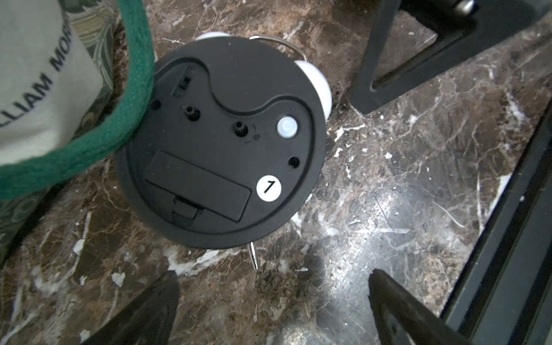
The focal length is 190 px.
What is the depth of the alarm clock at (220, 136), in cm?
10.6
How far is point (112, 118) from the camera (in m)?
0.10
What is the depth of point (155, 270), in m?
0.14
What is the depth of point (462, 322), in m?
0.14
